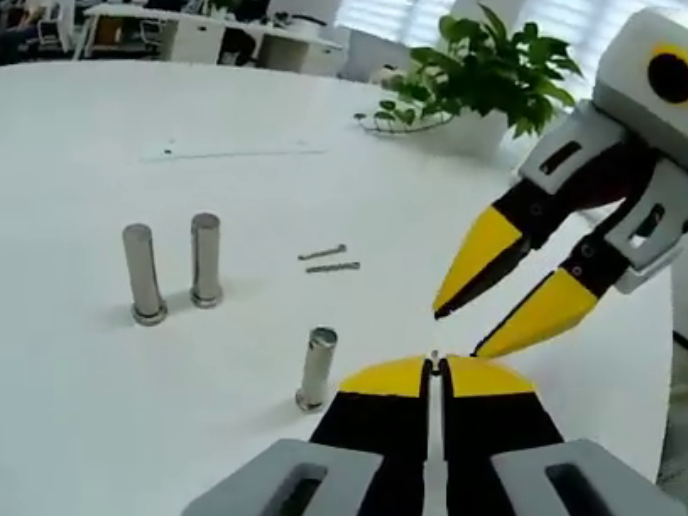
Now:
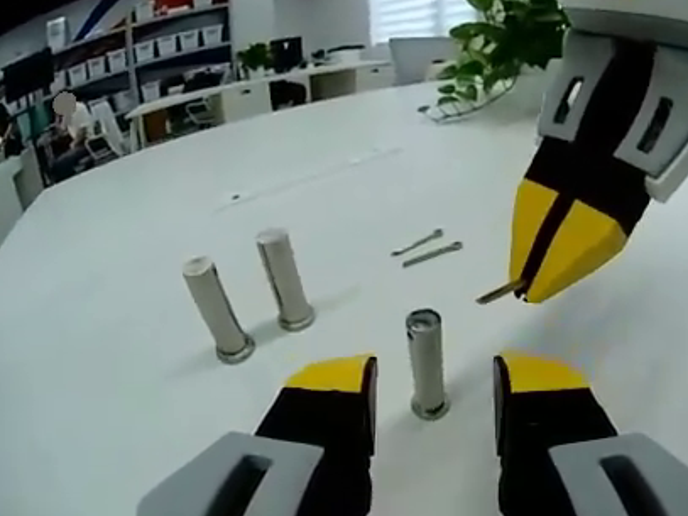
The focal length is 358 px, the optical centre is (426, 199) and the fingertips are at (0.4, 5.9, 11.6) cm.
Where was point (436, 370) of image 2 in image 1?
[323, 377]
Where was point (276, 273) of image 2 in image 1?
[201, 252]
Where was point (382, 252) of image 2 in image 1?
[290, 253]
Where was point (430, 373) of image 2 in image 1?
[318, 377]
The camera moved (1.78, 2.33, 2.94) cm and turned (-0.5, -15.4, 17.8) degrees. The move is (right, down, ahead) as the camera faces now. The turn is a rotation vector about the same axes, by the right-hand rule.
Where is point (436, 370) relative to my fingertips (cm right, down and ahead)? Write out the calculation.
In image 1: (323, 377)
Lens distortion: too large to triangulate
Depth by eye ≈ 13.8 cm
Right of the camera ≈ 0.4 cm
Down from the camera ≈ 7.2 cm
From the fingertips = (right, down, depth) - fingertips = (0.4, 7.2, 13.8) - (0.4, 5.9, 11.6) = (0.0, 1.3, 2.2) cm
Between the fingers? no
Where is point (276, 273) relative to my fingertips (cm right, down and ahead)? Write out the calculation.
In image 1: (201, 252)
Lens distortion: too large to triangulate
Depth by eye ≈ 18.9 cm
Right of the camera ≈ -8.6 cm
Down from the camera ≈ 4.2 cm
From the fingertips = (right, down, depth) - fingertips = (-8.6, 4.2, 18.9) - (0.4, 5.9, 11.6) = (-9.0, -1.7, 7.3) cm
Between the fingers? no
